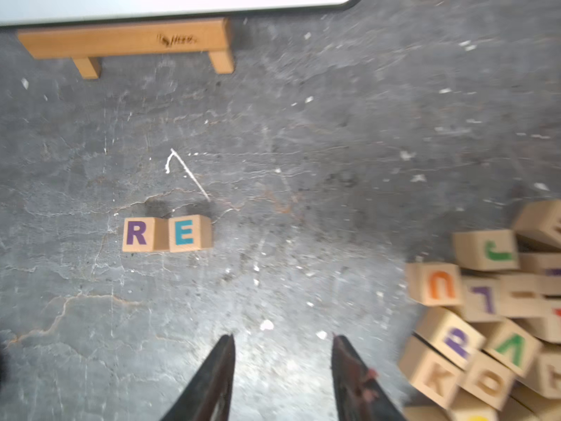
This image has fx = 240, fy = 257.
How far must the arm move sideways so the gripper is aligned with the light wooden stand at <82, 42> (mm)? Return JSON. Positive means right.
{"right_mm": -189}
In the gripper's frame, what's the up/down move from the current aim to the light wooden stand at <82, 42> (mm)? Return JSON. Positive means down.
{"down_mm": -120}
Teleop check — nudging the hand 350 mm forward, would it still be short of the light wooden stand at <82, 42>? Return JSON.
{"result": false}
